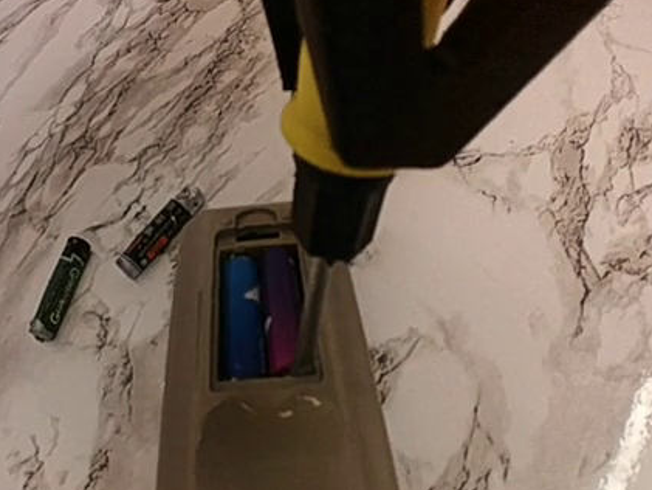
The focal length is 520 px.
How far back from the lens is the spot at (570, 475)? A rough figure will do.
Approximately 130 mm.

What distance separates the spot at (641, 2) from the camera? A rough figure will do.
Approximately 257 mm.

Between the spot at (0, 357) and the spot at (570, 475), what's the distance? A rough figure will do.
Approximately 207 mm.

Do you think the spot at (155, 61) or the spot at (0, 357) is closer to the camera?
The spot at (0, 357).

